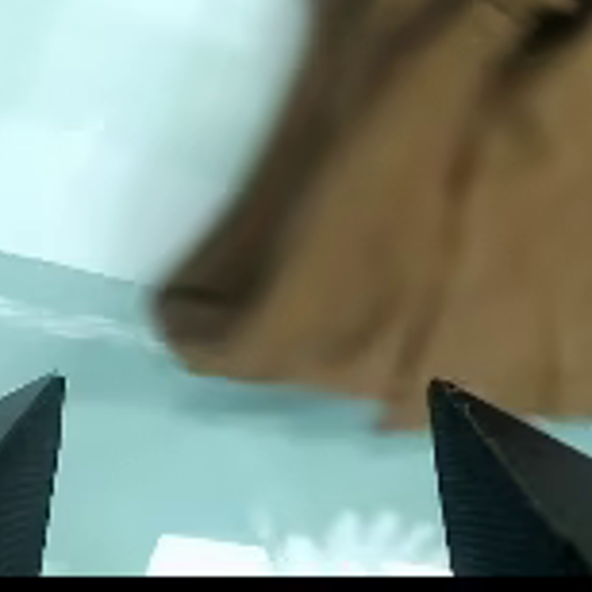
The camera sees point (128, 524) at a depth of 33.1 cm.
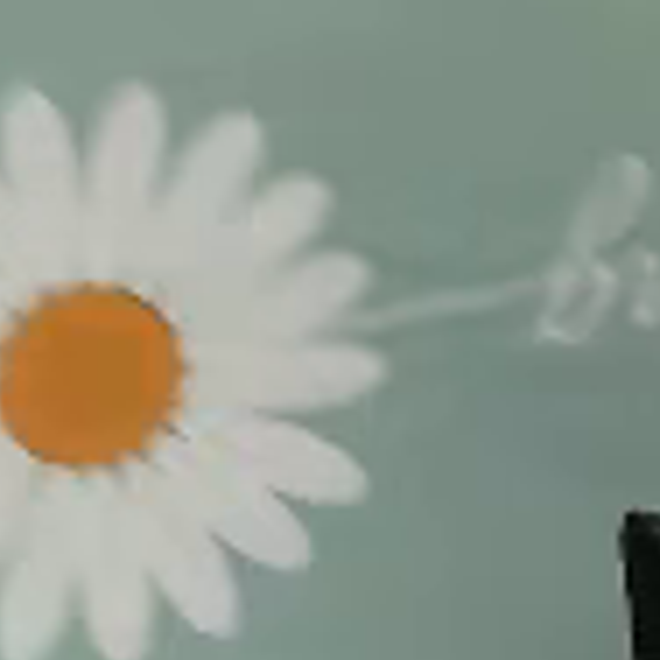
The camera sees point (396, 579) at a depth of 36.2 cm.
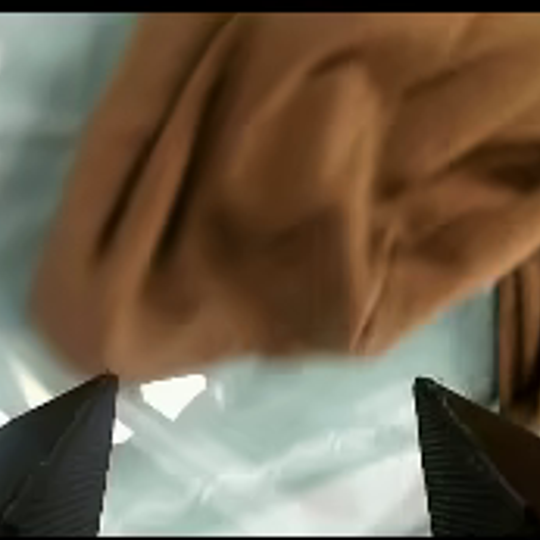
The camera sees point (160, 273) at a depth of 21.5 cm.
